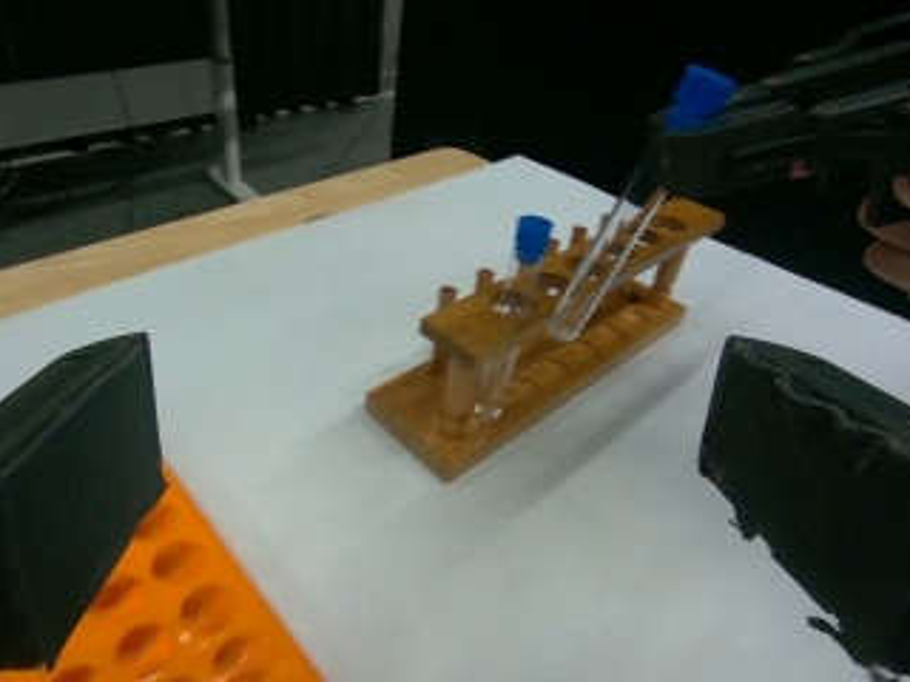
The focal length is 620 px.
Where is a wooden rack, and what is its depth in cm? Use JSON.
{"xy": [419, 404], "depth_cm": 34.2}
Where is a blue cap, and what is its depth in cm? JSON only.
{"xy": [706, 89], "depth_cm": 19.4}
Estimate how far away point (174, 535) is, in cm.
23.0
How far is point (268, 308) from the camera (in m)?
0.43
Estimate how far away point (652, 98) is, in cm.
104.9
